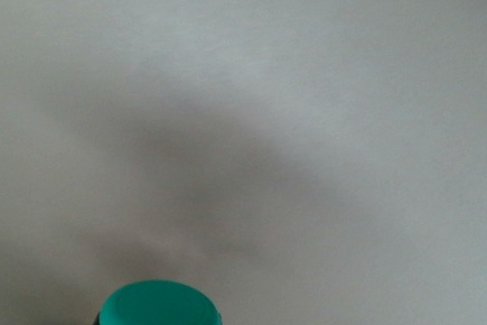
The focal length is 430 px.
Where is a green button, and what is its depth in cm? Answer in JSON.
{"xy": [158, 319], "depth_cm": 14.5}
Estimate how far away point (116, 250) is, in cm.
30.1
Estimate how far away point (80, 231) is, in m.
0.300
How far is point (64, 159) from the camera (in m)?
0.290
